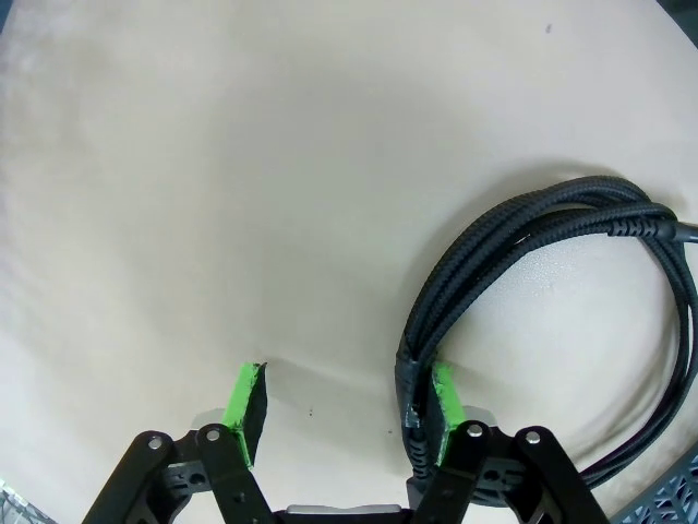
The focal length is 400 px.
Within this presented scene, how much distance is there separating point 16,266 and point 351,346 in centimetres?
17.9

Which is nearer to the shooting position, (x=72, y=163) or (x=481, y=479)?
(x=481, y=479)

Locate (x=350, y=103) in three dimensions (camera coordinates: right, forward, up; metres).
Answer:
(0.001, 0.119, 0.054)

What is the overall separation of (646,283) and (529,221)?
0.073 metres

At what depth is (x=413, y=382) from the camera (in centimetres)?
14.2

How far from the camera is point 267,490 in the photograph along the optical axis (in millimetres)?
199

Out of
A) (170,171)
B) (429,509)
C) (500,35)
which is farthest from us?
(170,171)

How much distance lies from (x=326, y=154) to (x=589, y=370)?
0.146 metres

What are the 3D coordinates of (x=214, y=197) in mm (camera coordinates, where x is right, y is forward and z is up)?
(-48, 134, 26)

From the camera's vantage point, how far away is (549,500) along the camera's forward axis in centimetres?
7.5

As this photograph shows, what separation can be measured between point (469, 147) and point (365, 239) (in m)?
0.047

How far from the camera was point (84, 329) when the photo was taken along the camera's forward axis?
0.539ft

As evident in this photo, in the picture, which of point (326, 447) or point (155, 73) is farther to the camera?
point (326, 447)

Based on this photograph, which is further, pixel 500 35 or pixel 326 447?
pixel 326 447

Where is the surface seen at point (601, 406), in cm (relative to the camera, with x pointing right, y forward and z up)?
(12.7, 16.0, -6.8)

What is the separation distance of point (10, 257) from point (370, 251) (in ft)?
0.614

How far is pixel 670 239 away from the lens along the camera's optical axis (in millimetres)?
109

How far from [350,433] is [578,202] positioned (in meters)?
0.138

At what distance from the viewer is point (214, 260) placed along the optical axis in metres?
0.144

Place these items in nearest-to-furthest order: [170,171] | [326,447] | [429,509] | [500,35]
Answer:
[429,509], [500,35], [170,171], [326,447]

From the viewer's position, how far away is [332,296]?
0.480 ft

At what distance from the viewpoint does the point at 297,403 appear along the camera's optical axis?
168 millimetres

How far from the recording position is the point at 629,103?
0.354ft
